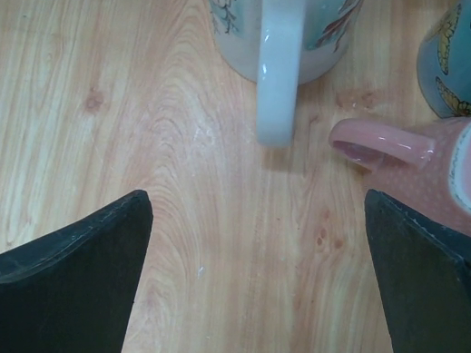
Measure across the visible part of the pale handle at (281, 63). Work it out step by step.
Physical size ≈ 1.6 cm
Edge pixels: (259, 62), (300, 64)
Size in the image = √((300 − 259)² + (64 − 62)²) = 41 px
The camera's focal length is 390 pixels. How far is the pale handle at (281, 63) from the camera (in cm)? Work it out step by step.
Depth = focal length × physical size ÷ size in the image = 390 × 1.6 ÷ 41 = 15.2 cm
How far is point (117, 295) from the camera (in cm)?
11.7
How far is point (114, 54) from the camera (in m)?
0.252
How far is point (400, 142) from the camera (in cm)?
17.6
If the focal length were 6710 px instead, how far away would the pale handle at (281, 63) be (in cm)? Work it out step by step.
Depth = focal length × physical size ÷ size in the image = 6710 × 1.6 ÷ 41 = 261.9 cm
